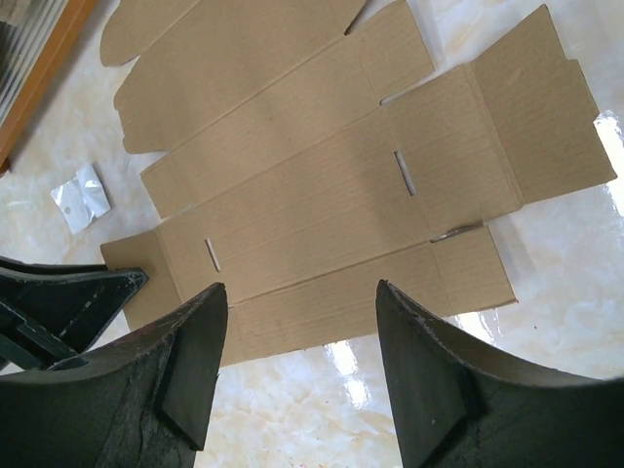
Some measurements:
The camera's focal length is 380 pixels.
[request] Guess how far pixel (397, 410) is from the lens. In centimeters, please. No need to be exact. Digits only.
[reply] 11
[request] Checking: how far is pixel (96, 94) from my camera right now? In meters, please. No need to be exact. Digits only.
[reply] 0.36
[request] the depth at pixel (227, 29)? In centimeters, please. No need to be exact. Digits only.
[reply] 28
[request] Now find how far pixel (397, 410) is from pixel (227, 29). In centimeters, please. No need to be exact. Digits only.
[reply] 28
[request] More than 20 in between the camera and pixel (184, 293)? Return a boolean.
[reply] False
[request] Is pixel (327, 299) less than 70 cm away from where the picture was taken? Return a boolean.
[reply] True
